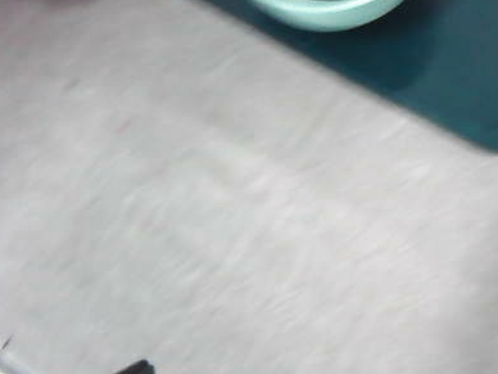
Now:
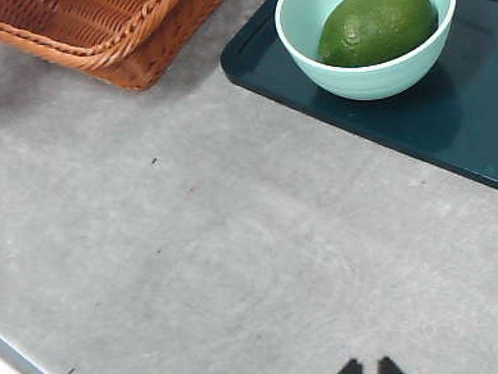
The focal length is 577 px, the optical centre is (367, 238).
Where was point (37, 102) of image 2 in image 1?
out of view
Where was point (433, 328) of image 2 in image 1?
[402, 309]
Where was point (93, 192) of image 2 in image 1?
[2, 121]
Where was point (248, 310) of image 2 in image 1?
[201, 280]
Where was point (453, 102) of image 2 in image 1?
[437, 31]
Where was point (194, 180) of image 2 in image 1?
[126, 114]
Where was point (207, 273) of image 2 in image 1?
[151, 234]
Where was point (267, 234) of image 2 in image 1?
[219, 190]
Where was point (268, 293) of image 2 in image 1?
[223, 262]
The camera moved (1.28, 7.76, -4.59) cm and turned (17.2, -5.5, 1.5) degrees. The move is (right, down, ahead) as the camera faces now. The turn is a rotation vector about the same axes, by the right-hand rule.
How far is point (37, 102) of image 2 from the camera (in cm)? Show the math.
Same point in image 1: out of view, so can't triangulate
Depth: about 46.9 cm
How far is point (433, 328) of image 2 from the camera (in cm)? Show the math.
Same point in image 1: (402, 309)
Lens distortion: small
Corrected for the turn = (402, 309) rotated by (-17.2, 5.5, -1.5) degrees = (469, 498)
Disparity in y = 498 - 328 = 170 px
Pixels from centre = 498 - 238 = 260 px
Depth = (focal length * move down - pixels from centre * move ahead) / disparity = (577 * 7.76 - 260 * (-4.59)) / 170 = (4477.52 - (-1193.4)) / 170 = 5670.92 / 170 = 33.4 cm
